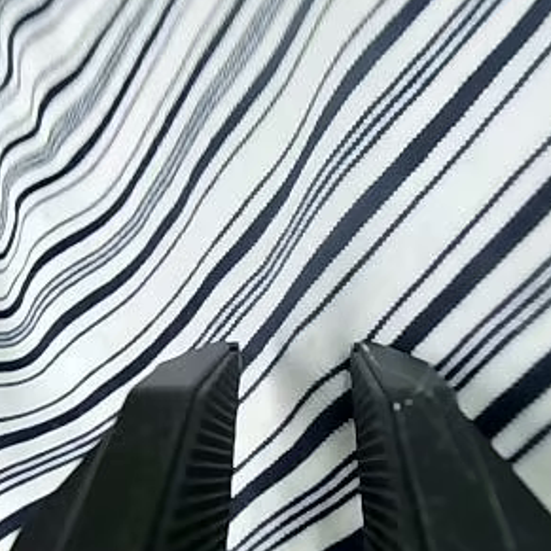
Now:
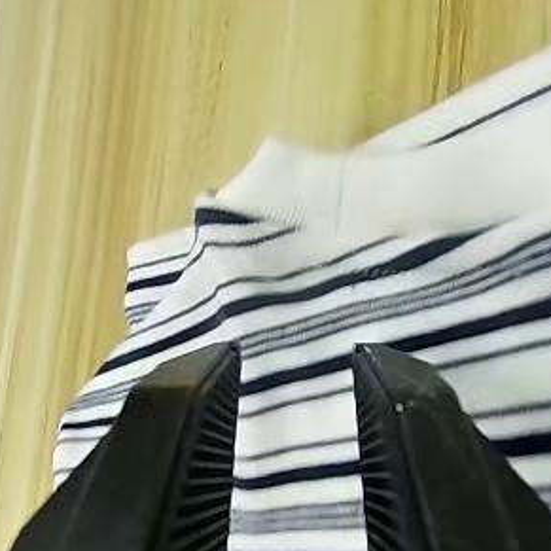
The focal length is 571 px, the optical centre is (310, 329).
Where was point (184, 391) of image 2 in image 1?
on the gripper
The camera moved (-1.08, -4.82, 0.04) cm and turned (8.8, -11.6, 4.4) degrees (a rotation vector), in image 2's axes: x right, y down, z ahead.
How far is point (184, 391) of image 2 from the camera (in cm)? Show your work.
Match in image 1: it moves with the camera, so can't triangulate
Estimated depth ≈ 7.5 cm
